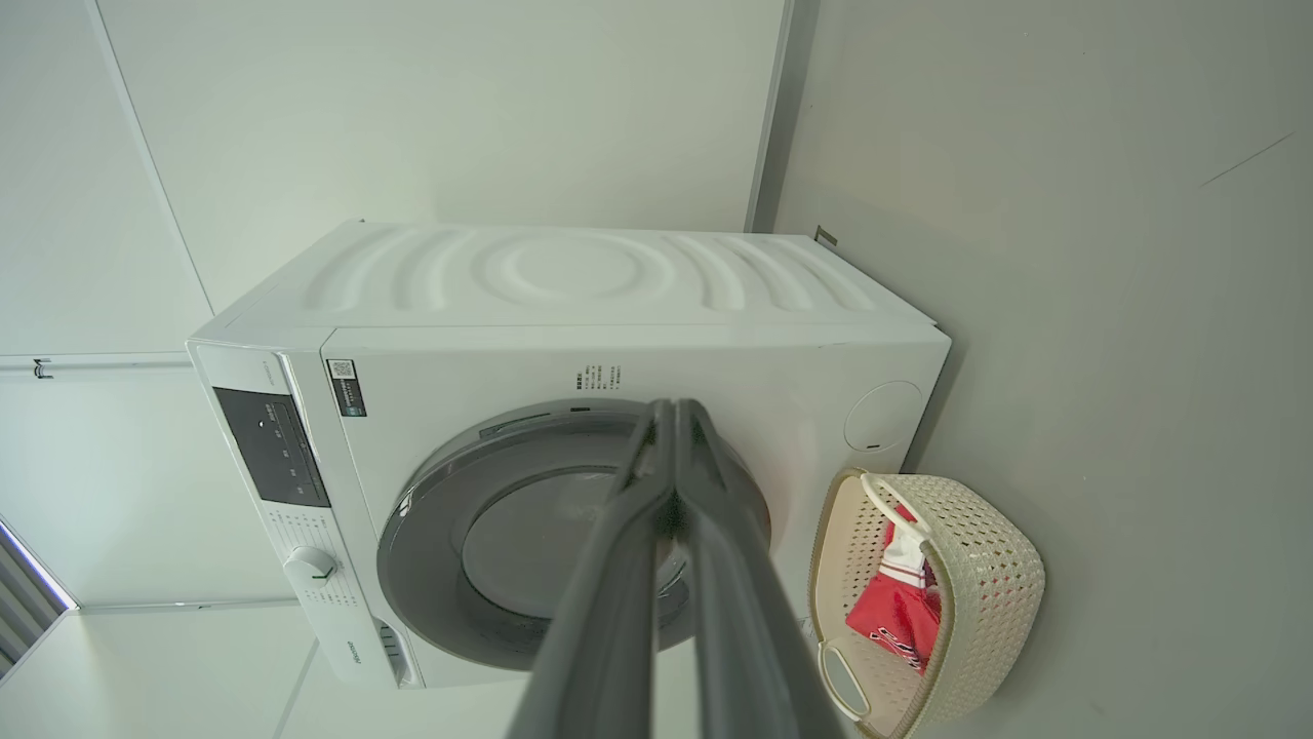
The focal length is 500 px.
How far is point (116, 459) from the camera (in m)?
1.140
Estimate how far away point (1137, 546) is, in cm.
37.2
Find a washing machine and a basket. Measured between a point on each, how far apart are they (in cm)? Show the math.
Washing machine: pixel (435, 367), depth ~ 50.0 cm
Basket: pixel (982, 555), depth ~ 44.5 cm
Offset across the image ~ 54.0 cm
Depth offset = 50.0 - 44.5 = 5.5 cm
Straight-line distance = sqrt(offset across the image**2 + depth offset**2) = sqrt(54.0**2 + 5.5**2) = 54.3 cm
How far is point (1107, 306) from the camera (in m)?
0.400
